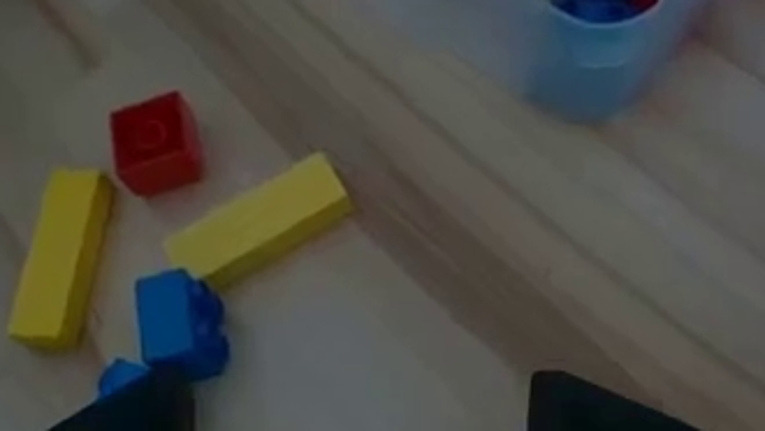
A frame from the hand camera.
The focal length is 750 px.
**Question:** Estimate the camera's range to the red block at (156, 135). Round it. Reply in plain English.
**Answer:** The red block at (156, 135) sits 0.31m from the camera.

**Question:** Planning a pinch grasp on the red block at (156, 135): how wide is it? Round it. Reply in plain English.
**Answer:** The red block at (156, 135) measures 0.04m across.

